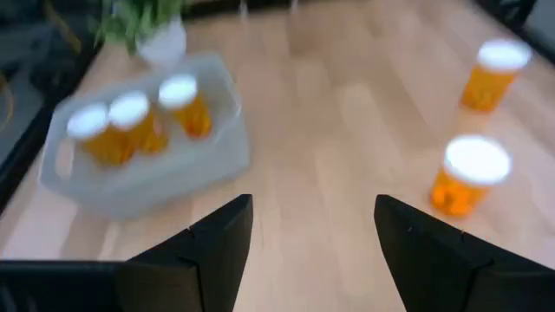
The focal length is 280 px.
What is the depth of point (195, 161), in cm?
27.1
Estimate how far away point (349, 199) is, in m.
0.280
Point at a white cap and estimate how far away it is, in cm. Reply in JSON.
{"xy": [477, 161], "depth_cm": 21.7}
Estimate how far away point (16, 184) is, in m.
0.353
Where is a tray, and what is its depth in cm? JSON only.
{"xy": [122, 191], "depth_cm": 26.6}
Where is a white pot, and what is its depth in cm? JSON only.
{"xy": [160, 50], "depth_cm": 45.6}
